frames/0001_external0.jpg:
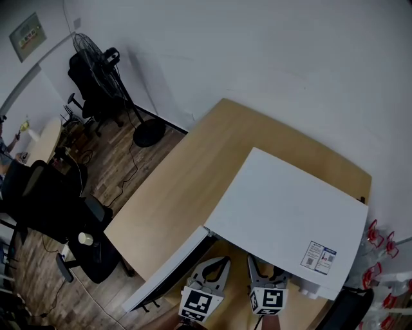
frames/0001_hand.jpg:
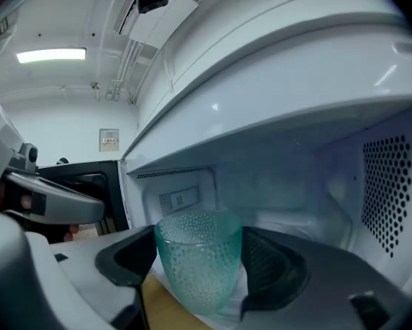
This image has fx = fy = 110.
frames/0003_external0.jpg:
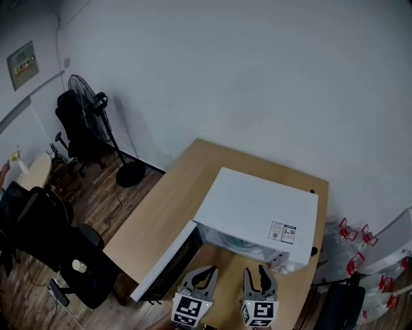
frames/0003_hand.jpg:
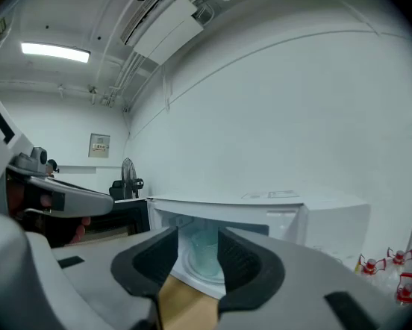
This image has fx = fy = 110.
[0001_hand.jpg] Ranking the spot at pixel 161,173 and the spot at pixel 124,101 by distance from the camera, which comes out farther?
spot at pixel 124,101

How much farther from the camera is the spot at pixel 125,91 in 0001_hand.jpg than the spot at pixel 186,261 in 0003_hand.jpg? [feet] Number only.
5.2

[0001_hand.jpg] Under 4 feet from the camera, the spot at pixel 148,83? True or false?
false

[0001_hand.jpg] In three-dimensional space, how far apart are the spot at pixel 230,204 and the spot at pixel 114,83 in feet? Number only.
9.2

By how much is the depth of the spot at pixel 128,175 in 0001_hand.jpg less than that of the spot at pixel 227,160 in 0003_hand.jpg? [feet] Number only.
2.2

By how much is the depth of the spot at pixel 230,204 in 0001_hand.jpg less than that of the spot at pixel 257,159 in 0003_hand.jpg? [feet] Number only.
1.2

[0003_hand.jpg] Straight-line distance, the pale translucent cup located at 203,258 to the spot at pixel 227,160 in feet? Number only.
2.2

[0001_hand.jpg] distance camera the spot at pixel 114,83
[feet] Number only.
5.0

